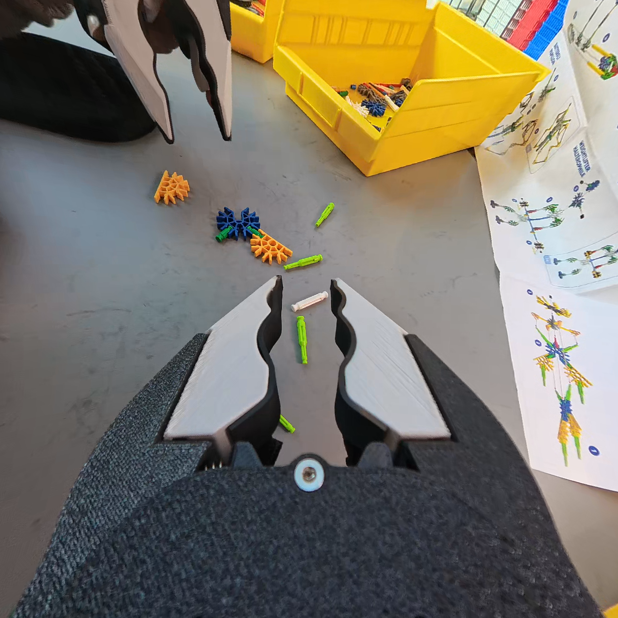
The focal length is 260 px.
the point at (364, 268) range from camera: 24.6 centimetres
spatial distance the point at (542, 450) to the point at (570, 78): 44.4 centimetres
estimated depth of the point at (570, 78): 32.6 centimetres
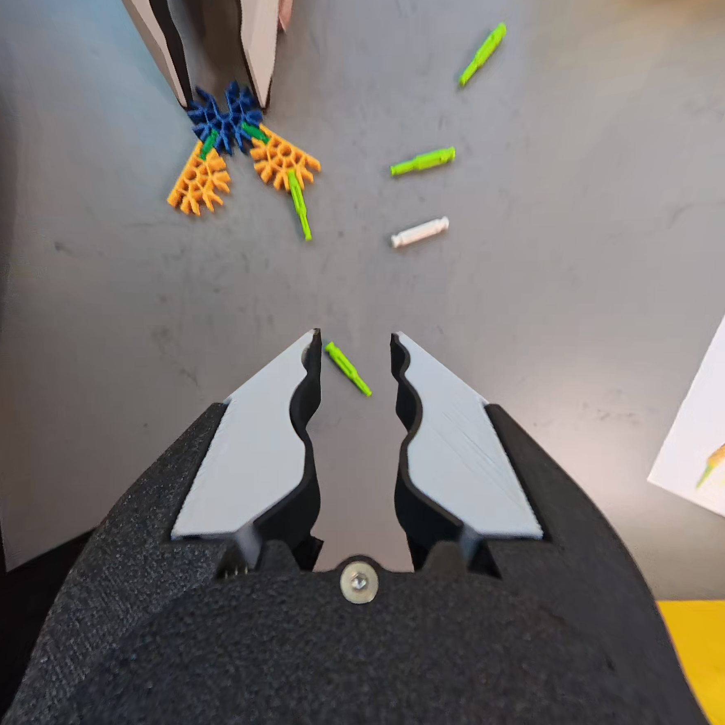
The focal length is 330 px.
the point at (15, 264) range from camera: 18.0 centimetres
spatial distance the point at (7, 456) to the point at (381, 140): 27.5 centimetres
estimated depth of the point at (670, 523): 20.3 centimetres
